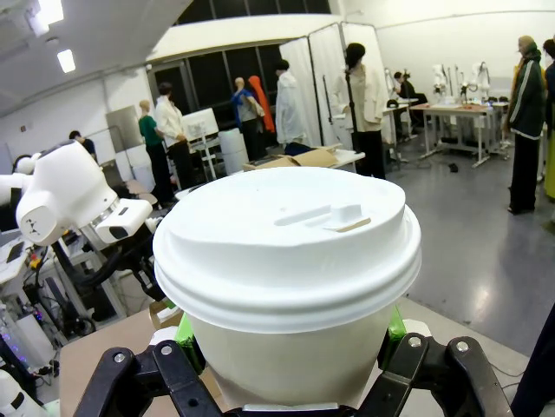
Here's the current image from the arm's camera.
Pixel 53,36: more than 130 cm from the lens or not? Yes
I'd like the distance from the camera to pixel 294,90. Use cm. 353 cm
how far away is pixel 481,115 from the camera in this shot
Use cm. 370 cm
Measured from the camera, is pixel 421,318 farther than pixel 47,120? No
How far is pixel 9,229 from where the picture was taken in cm? 225 cm
